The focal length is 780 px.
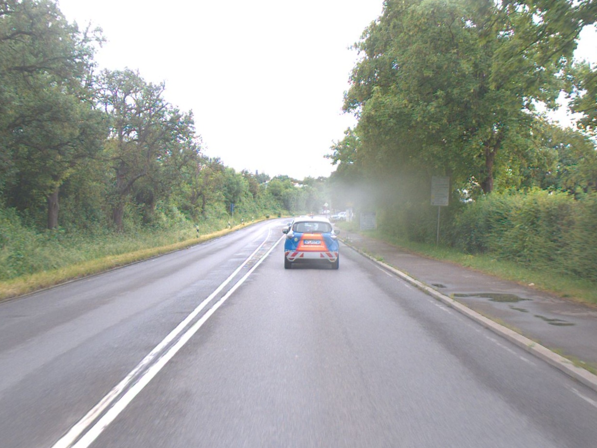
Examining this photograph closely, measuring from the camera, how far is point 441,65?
29.8m

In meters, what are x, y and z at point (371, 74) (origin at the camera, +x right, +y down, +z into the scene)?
(3.49, -6.77, 36.89)

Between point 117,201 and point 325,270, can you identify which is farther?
point 117,201

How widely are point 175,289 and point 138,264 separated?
10.2 metres

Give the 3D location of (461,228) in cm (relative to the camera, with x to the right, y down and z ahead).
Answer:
(665, 17, 3160)

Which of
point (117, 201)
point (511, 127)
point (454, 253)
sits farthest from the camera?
point (117, 201)

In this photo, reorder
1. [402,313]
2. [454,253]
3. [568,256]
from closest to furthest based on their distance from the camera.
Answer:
[402,313] → [568,256] → [454,253]

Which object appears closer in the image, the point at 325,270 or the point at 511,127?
the point at 325,270

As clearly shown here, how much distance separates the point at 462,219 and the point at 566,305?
54.4 ft

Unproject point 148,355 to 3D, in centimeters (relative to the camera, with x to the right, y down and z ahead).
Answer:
(-160, 134, 840)

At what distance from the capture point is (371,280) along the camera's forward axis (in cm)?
1843

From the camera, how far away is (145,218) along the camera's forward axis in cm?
5467

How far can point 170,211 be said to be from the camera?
6609 centimetres

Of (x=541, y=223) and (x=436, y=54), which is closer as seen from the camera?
(x=541, y=223)

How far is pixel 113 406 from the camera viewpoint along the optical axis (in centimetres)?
607

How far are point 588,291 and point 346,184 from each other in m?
57.8

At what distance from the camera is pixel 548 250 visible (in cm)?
2014

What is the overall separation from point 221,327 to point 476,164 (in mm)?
23049

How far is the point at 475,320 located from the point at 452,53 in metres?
19.2

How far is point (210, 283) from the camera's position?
1747 cm

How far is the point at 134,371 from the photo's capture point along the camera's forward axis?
746 cm

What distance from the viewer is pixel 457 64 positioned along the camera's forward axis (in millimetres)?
29808

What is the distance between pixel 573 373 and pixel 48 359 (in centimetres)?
540
